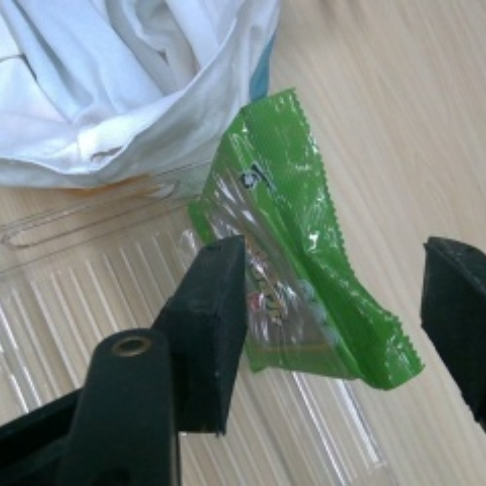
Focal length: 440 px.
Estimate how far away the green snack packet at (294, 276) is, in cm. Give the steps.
Real span: about 10.4 cm
Edges: (227, 132), (342, 377)
Apparent span = sqrt((342 - 227)^2 + (377 - 132)^2) = 271 px
Distance = focal length * real span / apparent span = 440 * 10.4 / 271 = 16.9 cm
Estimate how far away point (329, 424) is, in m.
0.30
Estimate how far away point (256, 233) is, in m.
0.18
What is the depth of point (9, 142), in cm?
22.6
